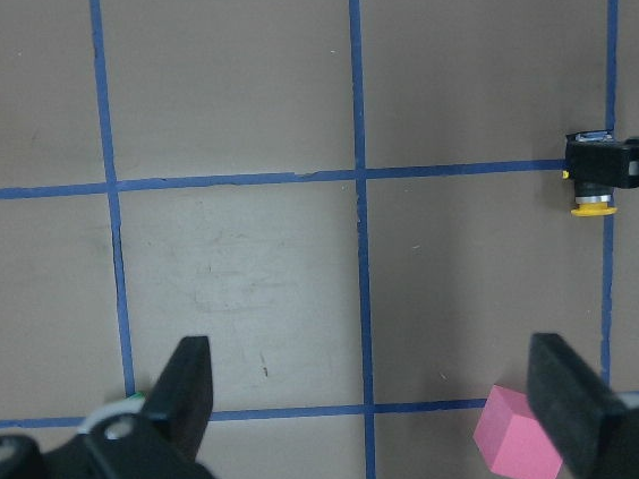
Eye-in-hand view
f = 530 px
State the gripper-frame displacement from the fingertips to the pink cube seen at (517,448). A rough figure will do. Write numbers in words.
six inches right, nine inches down, eleven inches forward

